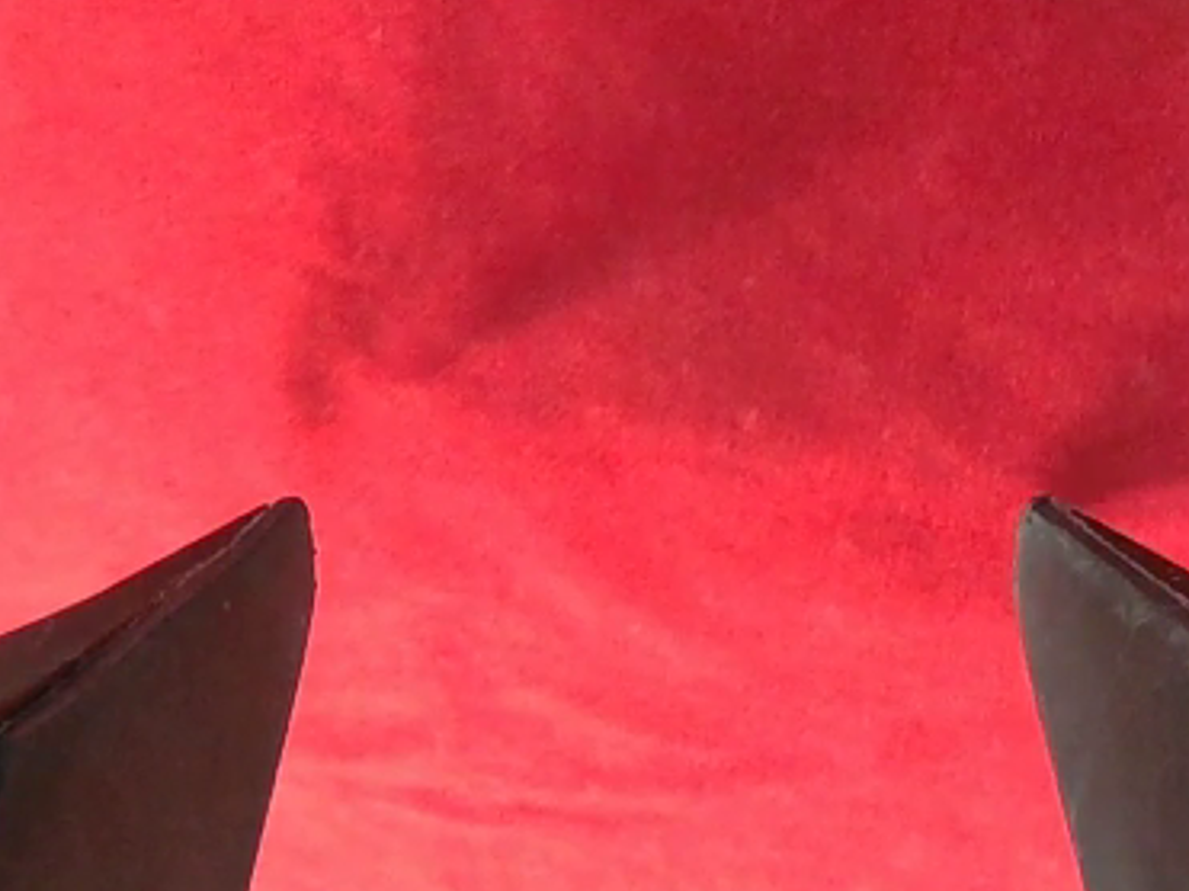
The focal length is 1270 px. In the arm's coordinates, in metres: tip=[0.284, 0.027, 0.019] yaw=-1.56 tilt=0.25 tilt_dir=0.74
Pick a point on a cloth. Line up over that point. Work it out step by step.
Cloth: pixel (681, 75)
Where the gripper would land: (680, 454)
Error right in the image ≈ 0.001 m
Error up in the image ≈ 0.054 m
Image right, in the arm's axes = (cos(yaw), sin(yaw)) = (cos(-1.56), sin(-1.56)) = (0.011, -1.000)
Image up, in the arm's axes = (-sin(yaw), cos(yaw)) = (1.000, 0.011)
Move = error right · image right + error up · image up = 0.001 · (0.011, -1.000) + 0.054 · (1.000, 0.011) = (0.054, 0.000) m
New position = tip + move = (0.284, 0.027) + (0.054, 0.000) = (0.338, 0.027) m
Length of the move = √(0.054² + 0.000²) = 0.054 m
Already lined up (within 0.02 m)? 0.054 ≥ 0.02, so no
